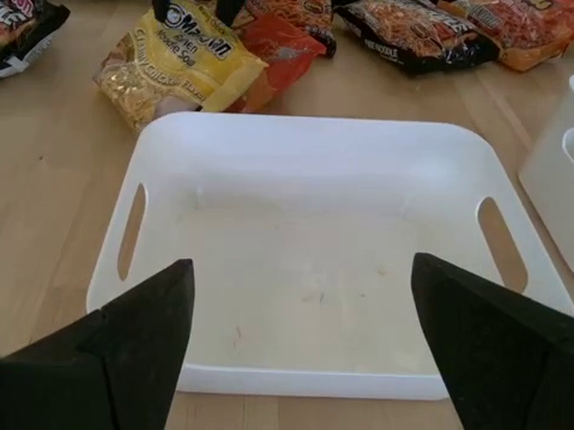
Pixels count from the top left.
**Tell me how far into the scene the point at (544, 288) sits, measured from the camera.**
201 millimeters.

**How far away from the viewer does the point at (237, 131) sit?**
229 millimeters.

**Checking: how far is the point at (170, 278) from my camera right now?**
91 millimeters.

